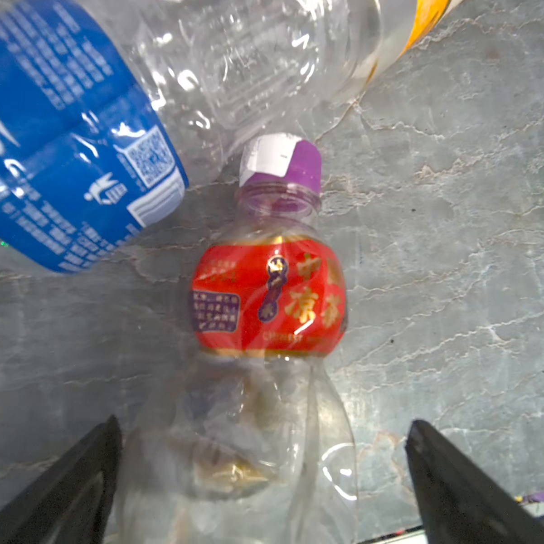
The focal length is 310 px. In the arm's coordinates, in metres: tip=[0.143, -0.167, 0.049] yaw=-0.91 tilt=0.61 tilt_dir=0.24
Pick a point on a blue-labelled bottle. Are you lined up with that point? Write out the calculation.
Blue-labelled bottle: at (26, 141)
Going straight down, the gripper lands at: (225, 399)
Error right in the image: about -0.057 m
Error up in the image: about 0.076 m
Image right, in the arm's axes = (cos(yaw), sin(yaw)) = (cos(-0.91), sin(-0.91)) = (0.614, -0.790)
Image up, in the arm's axes = (-sin(yaw), cos(yaw)) = (0.790, 0.614)
Move = error right * image right + error up * image up = -0.057 * (0.614, -0.790) + 0.076 * (0.790, 0.614) = (0.025, 0.092) m
Goal = tip + move = (0.143, -0.167) + (0.025, 0.092) = (0.168, -0.075) m
Length of the move = sqrt(0.025^2 + 0.092^2) = 0.095 m
Lined up (within 0.02 m)? 0.095 >= 0.02, so no
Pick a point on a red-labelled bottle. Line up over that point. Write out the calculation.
Red-labelled bottle: at (269, 297)
Going straight down, the gripper lands at: (225, 399)
Error right in the image: about 0.003 m
Error up in the image: about 0.042 m
Image right, in the arm's axes = (cos(yaw), sin(yaw)) = (cos(-0.91), sin(-0.91)) = (0.614, -0.790)
Image up, in the arm's axes = (-sin(yaw), cos(yaw)) = (0.790, 0.614)
Move = error right * image right + error up * image up = 0.003 * (0.614, -0.790) + 0.042 * (0.790, 0.614) = (0.035, 0.023) m
Goal = tip + move = (0.143, -0.167) + (0.035, 0.023) = (0.178, -0.144) m
Length of the move = sqrt(0.035^2 + 0.023^2) = 0.042 m
Lined up already (within 0.02 m)? 0.042 >= 0.02, so no
